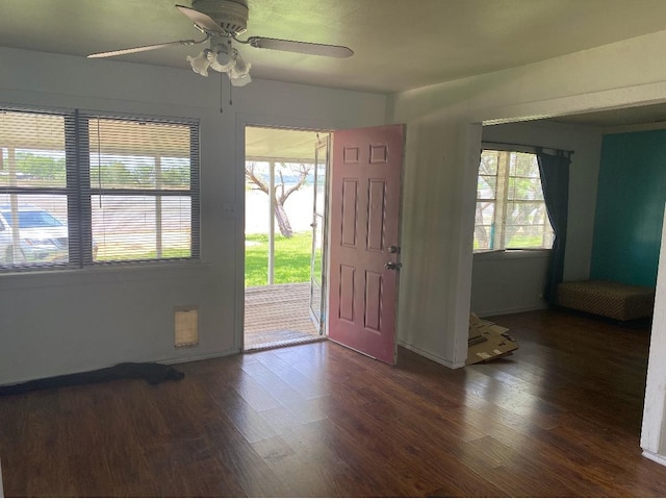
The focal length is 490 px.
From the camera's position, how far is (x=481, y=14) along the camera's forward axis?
2.32 m

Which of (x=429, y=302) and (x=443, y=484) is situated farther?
(x=429, y=302)

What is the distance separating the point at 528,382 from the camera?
373cm

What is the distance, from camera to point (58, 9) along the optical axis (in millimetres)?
2424

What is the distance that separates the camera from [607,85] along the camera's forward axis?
2809 mm

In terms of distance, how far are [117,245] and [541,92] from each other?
127 inches

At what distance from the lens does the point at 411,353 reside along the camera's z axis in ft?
14.3

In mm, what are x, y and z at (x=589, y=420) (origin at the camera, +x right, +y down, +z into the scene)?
(1651, 1088, 3123)

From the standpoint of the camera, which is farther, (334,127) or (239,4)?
(334,127)

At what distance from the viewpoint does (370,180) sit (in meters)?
4.09

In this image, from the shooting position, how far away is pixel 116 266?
3.68 m

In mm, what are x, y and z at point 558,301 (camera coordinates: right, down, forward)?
(2813, 630, 6059)

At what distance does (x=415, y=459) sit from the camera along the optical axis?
261 centimetres

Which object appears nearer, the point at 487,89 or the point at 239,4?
the point at 239,4

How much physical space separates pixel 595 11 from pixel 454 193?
1.78 meters

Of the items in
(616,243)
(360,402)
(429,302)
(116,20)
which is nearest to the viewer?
(116,20)

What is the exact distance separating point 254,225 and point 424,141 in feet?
16.7

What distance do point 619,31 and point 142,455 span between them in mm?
3394

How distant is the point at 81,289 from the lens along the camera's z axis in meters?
3.57

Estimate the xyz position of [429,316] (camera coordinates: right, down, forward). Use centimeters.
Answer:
(84, 57, 425)

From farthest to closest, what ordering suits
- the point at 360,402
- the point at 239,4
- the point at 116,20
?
1. the point at 360,402
2. the point at 116,20
3. the point at 239,4

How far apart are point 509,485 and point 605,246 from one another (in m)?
4.87

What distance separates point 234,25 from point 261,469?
216 centimetres
